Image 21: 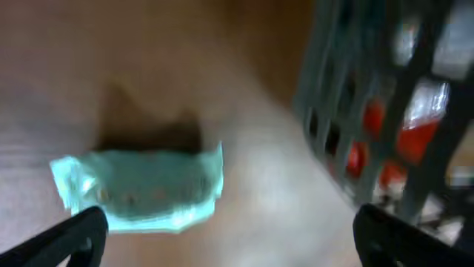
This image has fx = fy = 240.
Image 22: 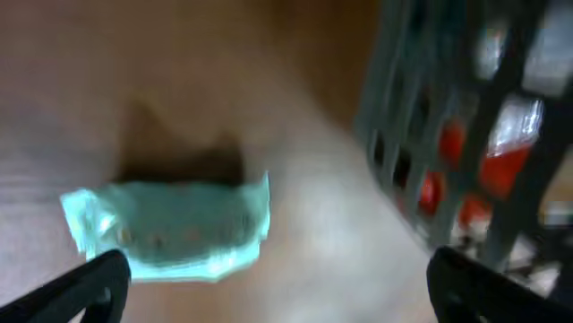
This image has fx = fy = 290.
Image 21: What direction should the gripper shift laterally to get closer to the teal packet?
left
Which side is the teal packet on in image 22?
left
